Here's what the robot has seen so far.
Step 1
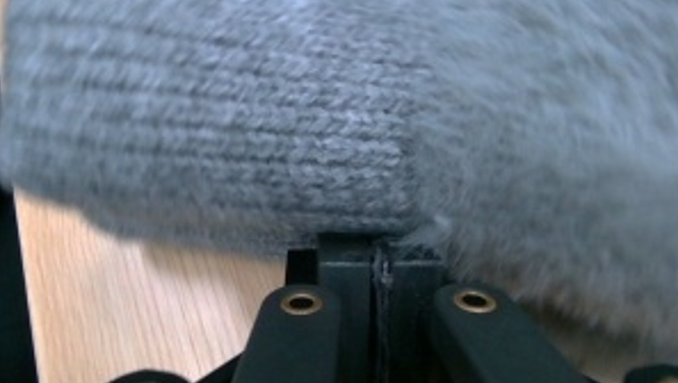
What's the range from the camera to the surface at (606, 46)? About 7.7 cm from the camera.
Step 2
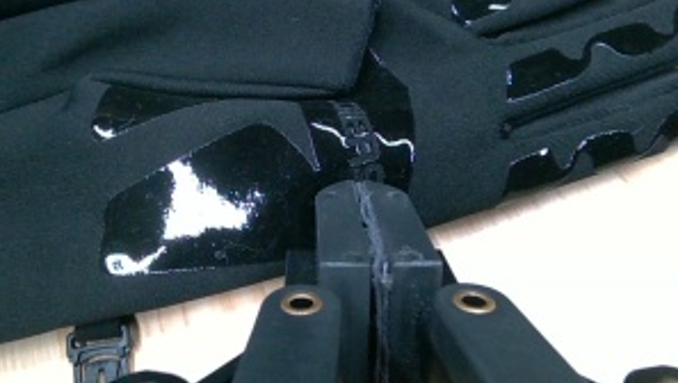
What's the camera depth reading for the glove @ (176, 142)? Roughly 11.6 cm from the viewpoint.
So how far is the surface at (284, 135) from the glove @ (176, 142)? approx 2.6 cm
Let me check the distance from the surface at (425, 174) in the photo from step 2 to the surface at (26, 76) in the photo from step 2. Close to 11.0 cm.
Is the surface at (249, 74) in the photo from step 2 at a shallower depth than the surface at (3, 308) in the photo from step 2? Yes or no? No
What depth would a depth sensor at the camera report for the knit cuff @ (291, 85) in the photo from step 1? Looks like 7.8 cm.
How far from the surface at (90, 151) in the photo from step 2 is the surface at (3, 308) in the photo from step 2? Best guess: 3.9 cm.
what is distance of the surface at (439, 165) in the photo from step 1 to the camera Roughly 8.1 cm from the viewpoint.
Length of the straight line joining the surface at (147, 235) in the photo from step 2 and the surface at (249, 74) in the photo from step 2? It's about 5.1 cm.
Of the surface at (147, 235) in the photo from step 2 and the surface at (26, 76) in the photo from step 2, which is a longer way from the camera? I think the surface at (26, 76) in the photo from step 2.
